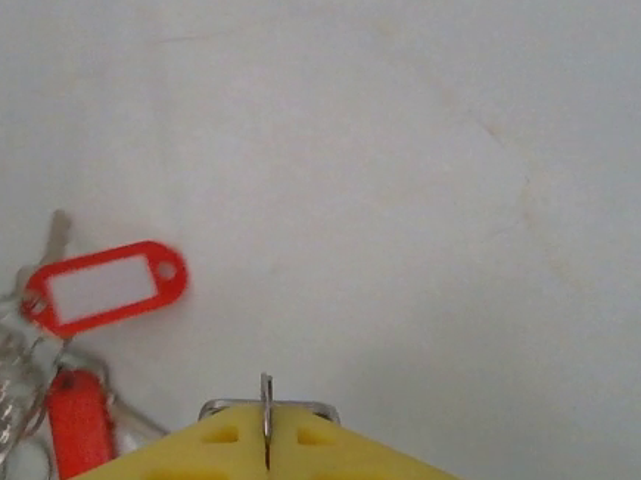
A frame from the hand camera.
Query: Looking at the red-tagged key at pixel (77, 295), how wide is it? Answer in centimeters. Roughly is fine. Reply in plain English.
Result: 2 cm, roughly.
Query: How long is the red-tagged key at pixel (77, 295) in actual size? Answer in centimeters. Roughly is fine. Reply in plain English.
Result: 5 cm or so.
